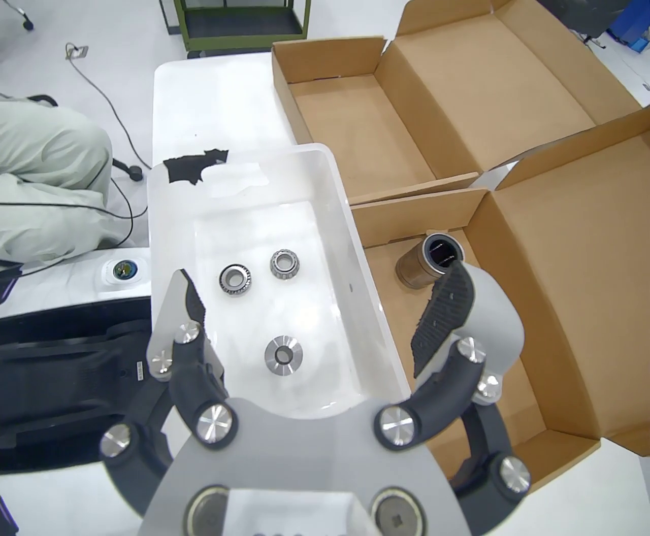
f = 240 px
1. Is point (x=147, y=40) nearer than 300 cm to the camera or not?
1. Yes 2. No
1. Yes
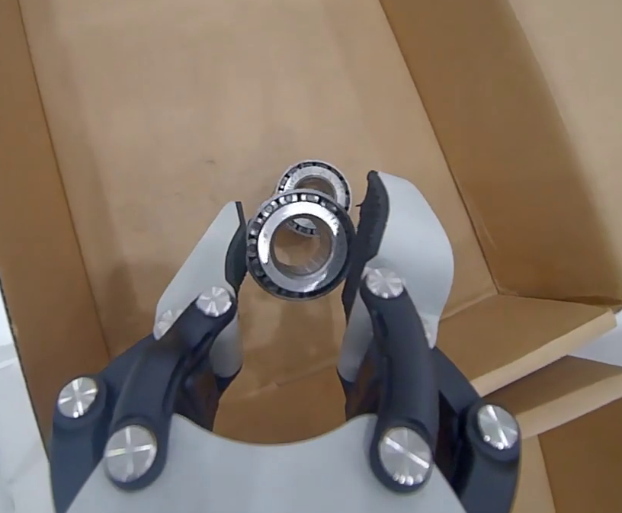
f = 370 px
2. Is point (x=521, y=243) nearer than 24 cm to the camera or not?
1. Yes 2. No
1. Yes
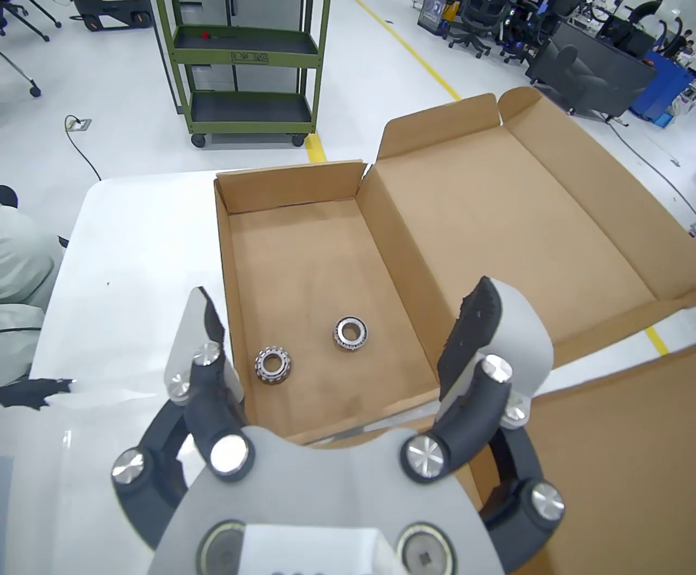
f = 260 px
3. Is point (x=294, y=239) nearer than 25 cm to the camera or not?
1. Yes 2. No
2. No
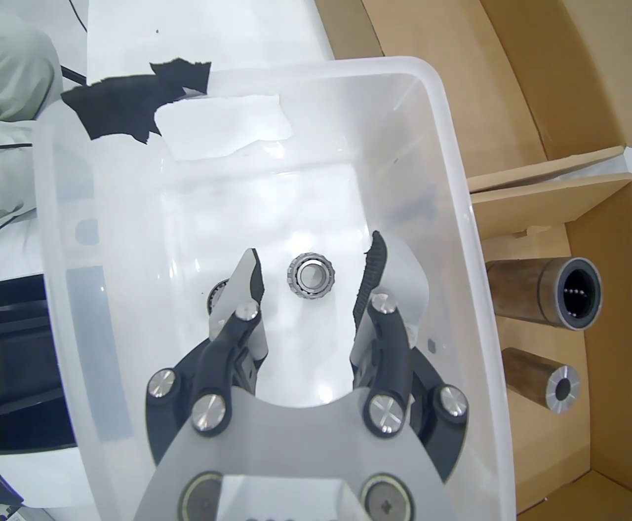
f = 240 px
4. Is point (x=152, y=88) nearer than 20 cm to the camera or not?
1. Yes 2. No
1. Yes
